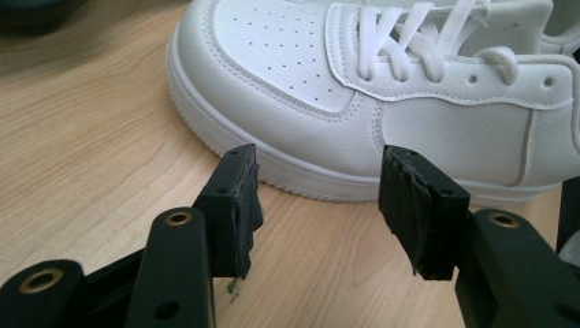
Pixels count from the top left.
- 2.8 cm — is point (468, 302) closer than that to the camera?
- No.
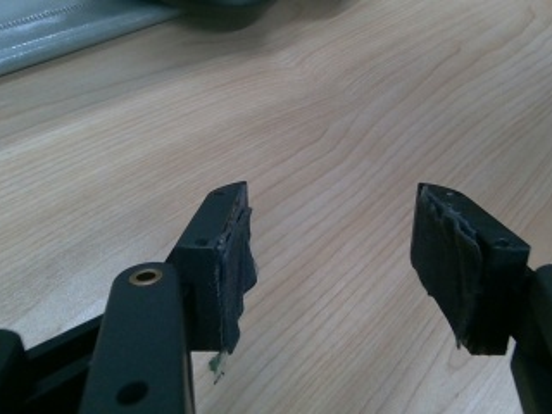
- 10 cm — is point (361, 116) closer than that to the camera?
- No.
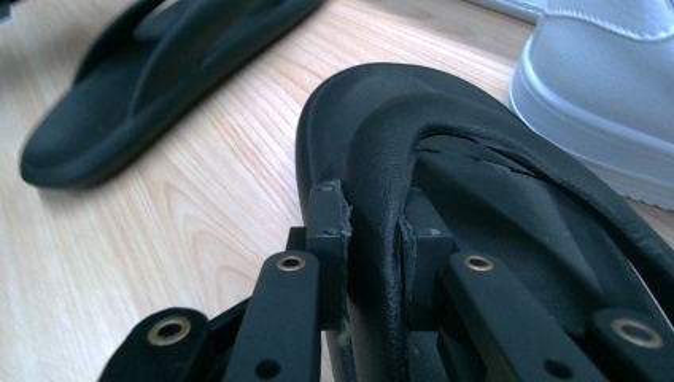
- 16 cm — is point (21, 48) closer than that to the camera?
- No.
